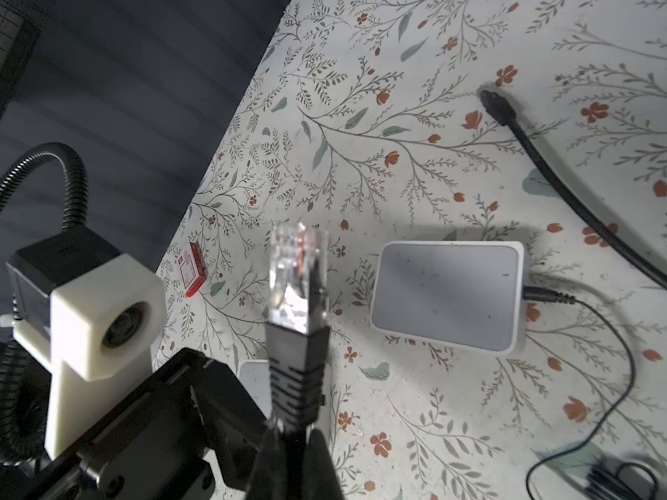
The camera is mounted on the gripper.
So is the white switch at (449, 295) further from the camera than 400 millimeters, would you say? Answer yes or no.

No.

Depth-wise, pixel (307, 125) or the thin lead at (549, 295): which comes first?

The thin lead at (549, 295).

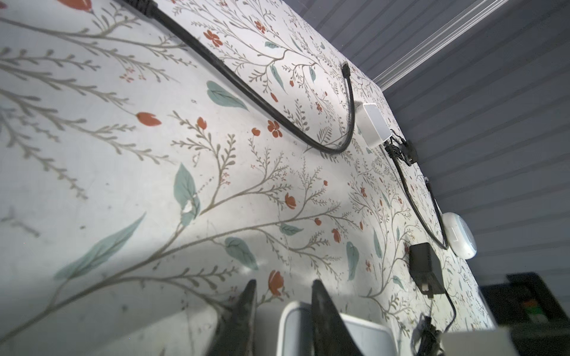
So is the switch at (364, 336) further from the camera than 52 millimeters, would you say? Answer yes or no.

Yes.

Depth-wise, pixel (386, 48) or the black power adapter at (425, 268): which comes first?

The black power adapter at (425, 268).

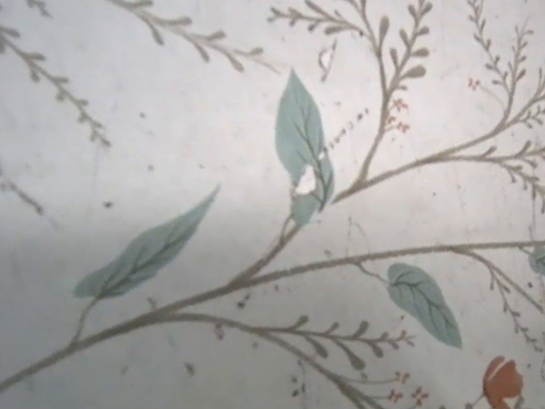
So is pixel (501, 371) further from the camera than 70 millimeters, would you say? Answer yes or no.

Yes.

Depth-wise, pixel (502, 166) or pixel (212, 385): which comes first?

Pixel (212, 385).

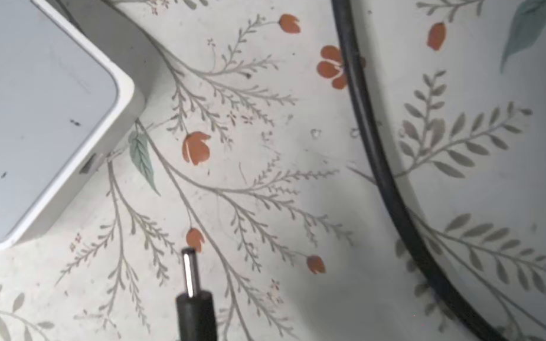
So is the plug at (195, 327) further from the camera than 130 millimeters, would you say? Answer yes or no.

No.

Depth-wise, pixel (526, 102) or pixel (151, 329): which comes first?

Pixel (151, 329).

